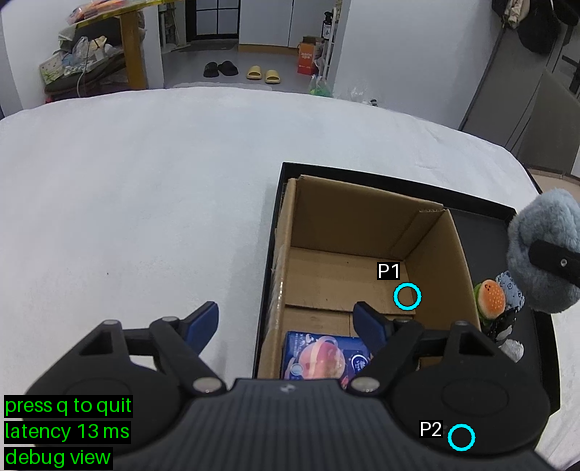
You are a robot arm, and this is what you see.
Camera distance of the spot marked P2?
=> ~3.4 cm
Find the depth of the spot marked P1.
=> ~25.5 cm
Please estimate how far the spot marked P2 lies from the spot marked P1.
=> ~23.8 cm
